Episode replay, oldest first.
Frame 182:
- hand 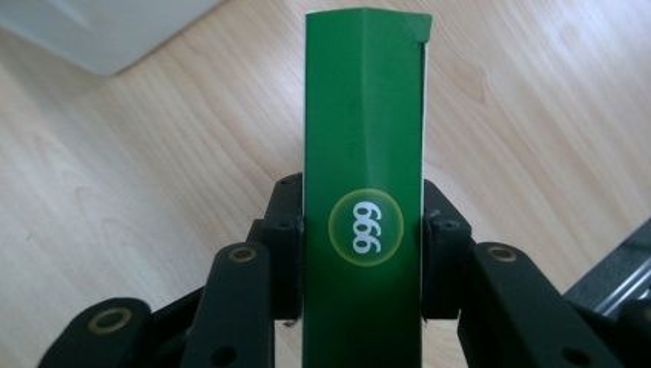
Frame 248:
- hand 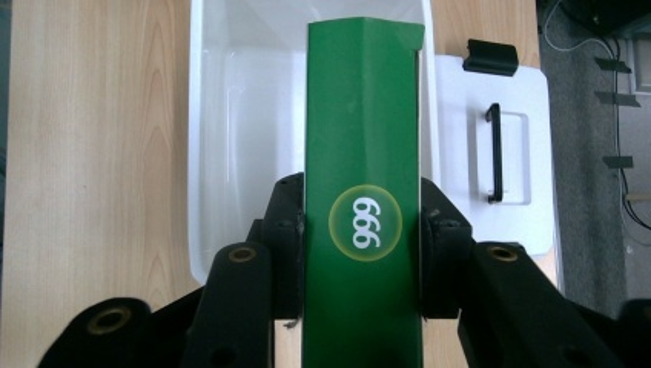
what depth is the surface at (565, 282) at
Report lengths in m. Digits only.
1.159

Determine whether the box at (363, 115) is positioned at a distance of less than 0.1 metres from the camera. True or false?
True

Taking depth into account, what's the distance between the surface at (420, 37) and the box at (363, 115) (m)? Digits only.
0.026

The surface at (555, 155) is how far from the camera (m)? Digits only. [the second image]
1.184

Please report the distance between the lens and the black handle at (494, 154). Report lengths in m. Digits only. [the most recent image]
0.344

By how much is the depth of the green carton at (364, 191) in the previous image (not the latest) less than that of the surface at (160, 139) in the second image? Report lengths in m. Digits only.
0.249

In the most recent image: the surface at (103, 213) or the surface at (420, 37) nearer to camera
surface at (420, 37)

